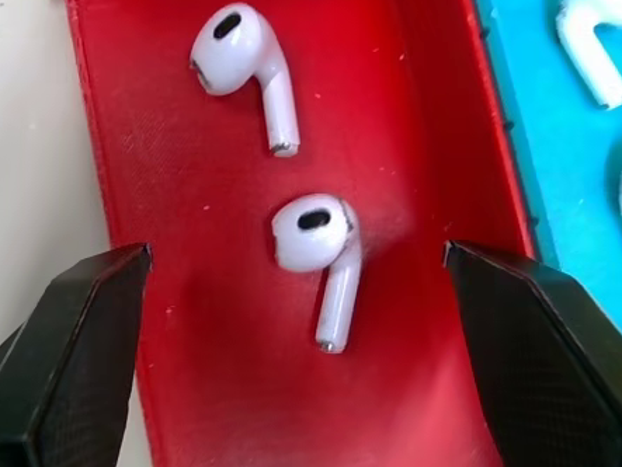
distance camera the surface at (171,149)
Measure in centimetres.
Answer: The camera is 12.1 cm from the surface at (171,149).
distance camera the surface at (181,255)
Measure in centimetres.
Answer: The camera is 12.1 cm from the surface at (181,255).
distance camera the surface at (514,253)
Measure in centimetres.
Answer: The camera is 10.0 cm from the surface at (514,253).
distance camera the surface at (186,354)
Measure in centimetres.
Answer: The camera is 12.1 cm from the surface at (186,354).
